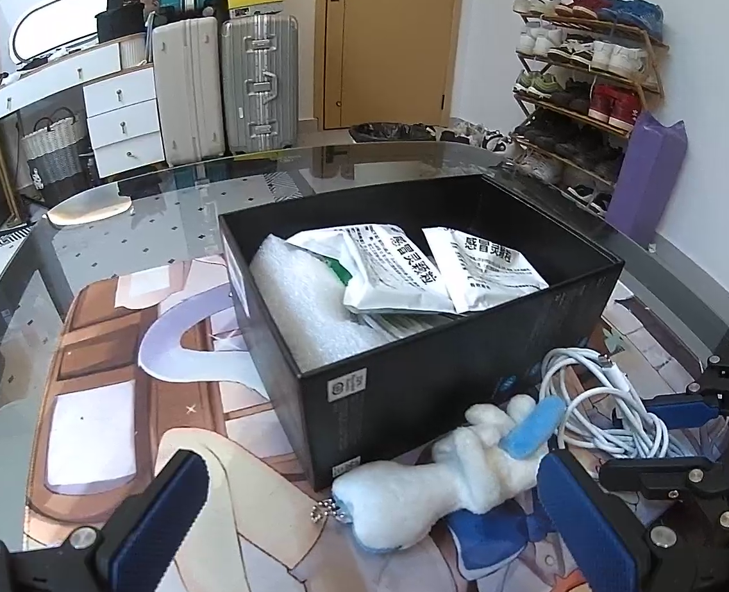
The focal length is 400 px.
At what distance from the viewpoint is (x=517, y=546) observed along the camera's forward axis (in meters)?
0.13

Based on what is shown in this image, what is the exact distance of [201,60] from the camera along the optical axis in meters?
1.41

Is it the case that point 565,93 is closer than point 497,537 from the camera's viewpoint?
No

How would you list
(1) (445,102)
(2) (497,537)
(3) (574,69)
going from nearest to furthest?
(2) (497,537), (3) (574,69), (1) (445,102)

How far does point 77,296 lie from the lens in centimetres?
25.0

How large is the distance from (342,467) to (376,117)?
8.453 ft

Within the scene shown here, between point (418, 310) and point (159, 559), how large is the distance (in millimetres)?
126

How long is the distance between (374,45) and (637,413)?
2510 millimetres

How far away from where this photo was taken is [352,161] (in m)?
0.52

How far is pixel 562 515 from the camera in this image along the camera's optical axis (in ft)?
0.26

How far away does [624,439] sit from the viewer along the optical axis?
0.16 m

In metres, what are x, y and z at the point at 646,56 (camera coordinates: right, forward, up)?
(1.021, 0.976, 0.931)

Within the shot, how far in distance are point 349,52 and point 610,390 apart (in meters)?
2.45

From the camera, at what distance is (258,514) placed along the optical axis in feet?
0.46

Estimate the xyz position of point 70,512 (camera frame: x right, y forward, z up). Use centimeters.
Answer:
(-13.8, 12.3, -9.4)

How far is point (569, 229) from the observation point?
0.657ft

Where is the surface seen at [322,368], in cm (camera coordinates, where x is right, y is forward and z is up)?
(-1.2, 10.8, -2.0)

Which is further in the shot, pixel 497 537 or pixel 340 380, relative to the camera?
pixel 497 537

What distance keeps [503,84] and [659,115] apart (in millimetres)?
1045

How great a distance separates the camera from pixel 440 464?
142 millimetres

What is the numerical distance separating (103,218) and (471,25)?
2540mm

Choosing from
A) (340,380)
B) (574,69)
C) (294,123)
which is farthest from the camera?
(294,123)

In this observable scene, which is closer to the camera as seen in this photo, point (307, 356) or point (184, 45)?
point (307, 356)
